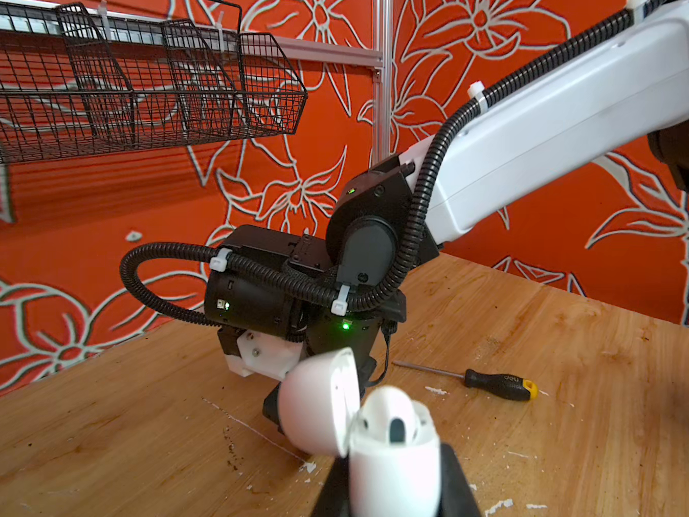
By my estimate, the white charging case seen at (x=394, y=503) is 0.068 meters from the camera.
In the left-right direction, the white charging case seen at (x=394, y=503) is displaced from the claw by 0.001 meters to the right.
